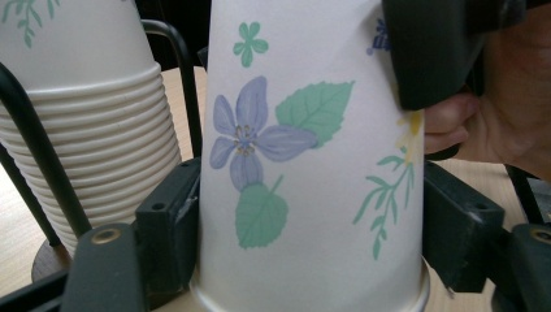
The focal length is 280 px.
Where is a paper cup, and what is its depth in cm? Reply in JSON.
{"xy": [311, 211], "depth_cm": 5.2}
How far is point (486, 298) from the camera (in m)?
0.15
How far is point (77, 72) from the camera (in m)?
0.10
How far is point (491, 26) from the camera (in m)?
0.07
